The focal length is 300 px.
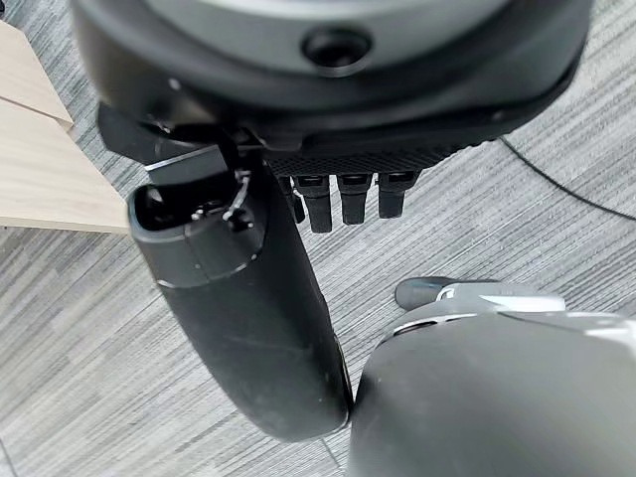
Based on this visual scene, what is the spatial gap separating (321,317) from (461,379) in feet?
0.168

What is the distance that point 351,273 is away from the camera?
593mm

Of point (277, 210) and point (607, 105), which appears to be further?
point (607, 105)

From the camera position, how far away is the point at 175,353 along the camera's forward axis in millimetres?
700

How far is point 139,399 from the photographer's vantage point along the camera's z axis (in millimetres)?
729

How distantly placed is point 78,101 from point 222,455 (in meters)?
0.912

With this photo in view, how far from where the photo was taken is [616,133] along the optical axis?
0.481 meters

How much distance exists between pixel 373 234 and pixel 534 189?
27.9cm

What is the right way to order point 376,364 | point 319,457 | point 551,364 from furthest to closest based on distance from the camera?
1. point 319,457
2. point 376,364
3. point 551,364

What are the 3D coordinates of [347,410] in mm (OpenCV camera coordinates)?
(11, 59, 109)

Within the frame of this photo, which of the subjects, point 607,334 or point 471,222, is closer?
point 607,334

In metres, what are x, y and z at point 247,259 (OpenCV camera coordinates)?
(-0.014, 0.002, 0.061)

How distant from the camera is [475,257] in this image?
53.6 centimetres

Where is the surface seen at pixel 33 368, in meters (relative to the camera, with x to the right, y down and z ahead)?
(-0.769, 0.325, 0.814)

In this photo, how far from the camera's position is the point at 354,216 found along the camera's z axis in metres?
0.162

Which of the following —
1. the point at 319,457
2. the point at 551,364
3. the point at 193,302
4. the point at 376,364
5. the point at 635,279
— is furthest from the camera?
the point at 319,457

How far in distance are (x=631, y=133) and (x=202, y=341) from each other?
69.8 cm

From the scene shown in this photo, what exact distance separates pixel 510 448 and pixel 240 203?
8.5cm

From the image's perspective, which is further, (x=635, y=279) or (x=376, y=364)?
(x=635, y=279)

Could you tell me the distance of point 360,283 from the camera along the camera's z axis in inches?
23.18

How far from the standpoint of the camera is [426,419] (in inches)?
3.57

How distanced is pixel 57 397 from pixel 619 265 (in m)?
1.270

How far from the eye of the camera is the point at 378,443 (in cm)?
9.6
